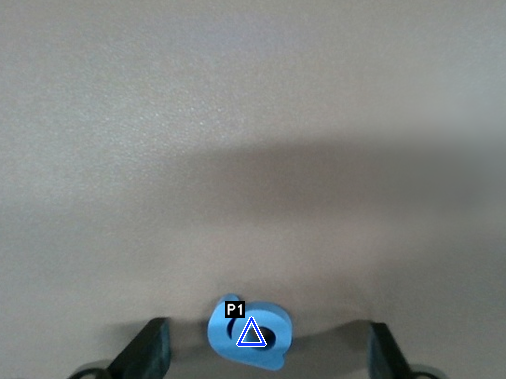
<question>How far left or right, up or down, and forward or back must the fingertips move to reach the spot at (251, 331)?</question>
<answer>Left 0.006 m, then up 0.012 m, then back 0.016 m.</answer>
